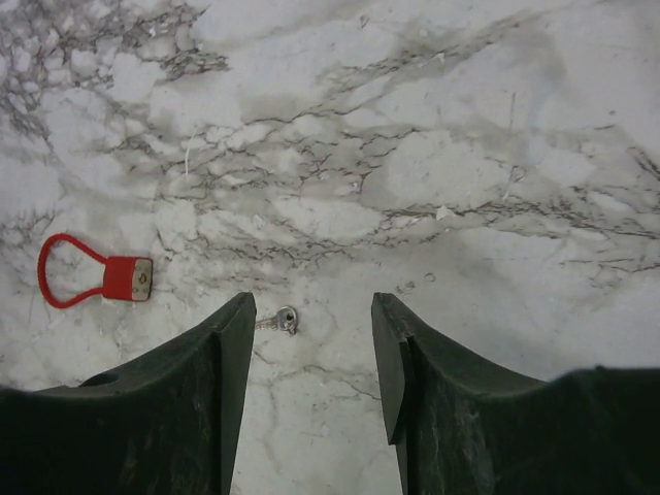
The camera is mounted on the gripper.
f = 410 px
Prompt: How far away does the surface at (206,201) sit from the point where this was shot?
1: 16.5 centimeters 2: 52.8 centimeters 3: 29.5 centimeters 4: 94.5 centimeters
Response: 3

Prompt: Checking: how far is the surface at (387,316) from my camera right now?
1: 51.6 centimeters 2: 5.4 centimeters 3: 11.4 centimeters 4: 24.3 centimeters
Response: 3

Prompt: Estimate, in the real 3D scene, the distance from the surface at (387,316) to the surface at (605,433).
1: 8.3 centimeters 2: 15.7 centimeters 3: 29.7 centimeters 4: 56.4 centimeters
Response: 1

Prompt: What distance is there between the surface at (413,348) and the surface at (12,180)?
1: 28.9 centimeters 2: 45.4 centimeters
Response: 2

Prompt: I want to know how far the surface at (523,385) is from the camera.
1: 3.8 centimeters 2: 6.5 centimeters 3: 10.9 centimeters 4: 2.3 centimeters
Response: 2

